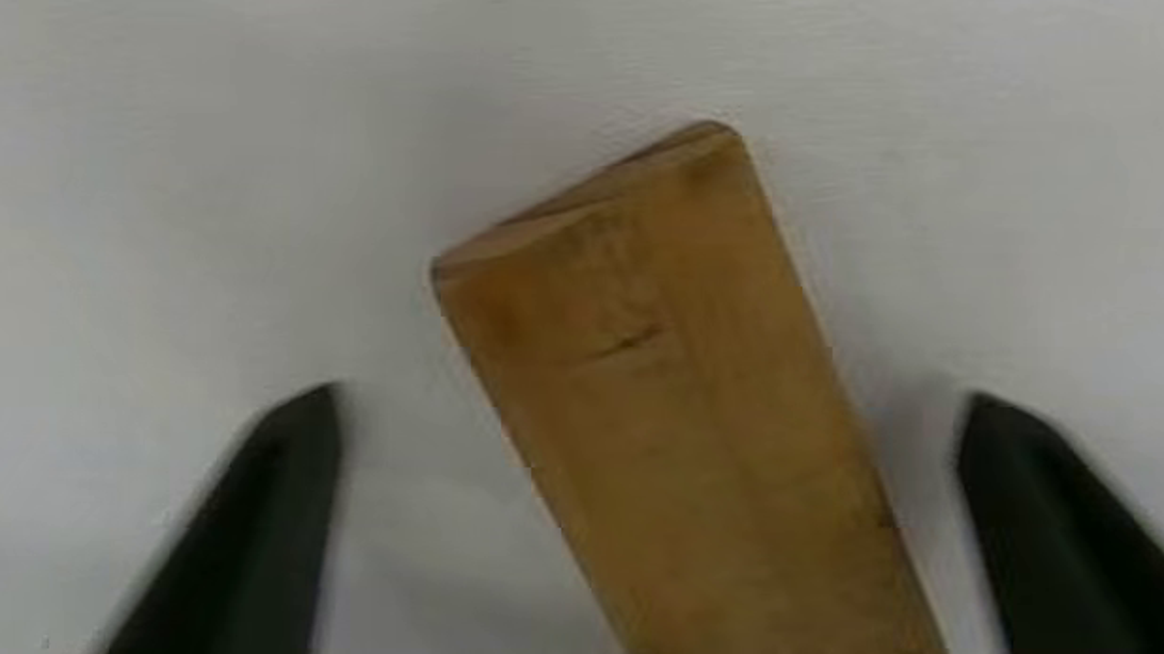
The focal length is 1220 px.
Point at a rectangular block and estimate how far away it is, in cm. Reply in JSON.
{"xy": [628, 300], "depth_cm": 11.6}
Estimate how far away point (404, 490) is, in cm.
14.3
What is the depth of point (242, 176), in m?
0.128
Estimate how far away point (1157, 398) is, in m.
0.150
